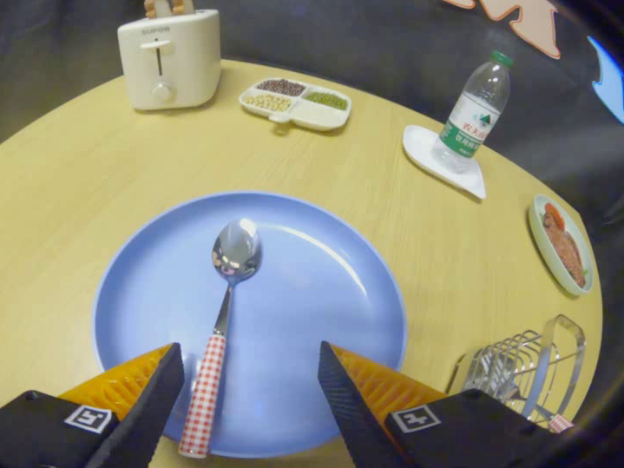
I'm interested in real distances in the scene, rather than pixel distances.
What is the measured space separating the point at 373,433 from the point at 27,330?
0.258 metres

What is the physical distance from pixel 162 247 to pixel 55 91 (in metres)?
0.768

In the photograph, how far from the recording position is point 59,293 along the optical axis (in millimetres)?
159

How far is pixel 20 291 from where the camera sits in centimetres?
14.4

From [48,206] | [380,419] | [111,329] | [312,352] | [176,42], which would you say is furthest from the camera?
[176,42]

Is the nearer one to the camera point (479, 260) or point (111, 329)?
point (111, 329)

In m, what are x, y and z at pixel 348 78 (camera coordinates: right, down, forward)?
(0.101, -0.405, 0.559)

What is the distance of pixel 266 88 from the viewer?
1.319ft

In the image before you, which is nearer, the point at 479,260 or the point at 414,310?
the point at 414,310

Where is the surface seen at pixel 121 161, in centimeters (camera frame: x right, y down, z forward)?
(-21.3, -9.7, 26.1)

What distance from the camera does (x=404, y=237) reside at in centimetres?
27.7

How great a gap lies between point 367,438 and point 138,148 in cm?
36.5

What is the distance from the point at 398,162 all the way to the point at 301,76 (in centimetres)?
33.5

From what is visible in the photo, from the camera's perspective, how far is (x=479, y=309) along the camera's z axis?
24.2 cm

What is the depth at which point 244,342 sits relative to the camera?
0.572 ft

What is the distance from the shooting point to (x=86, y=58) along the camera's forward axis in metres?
0.432

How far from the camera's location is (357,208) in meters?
0.288
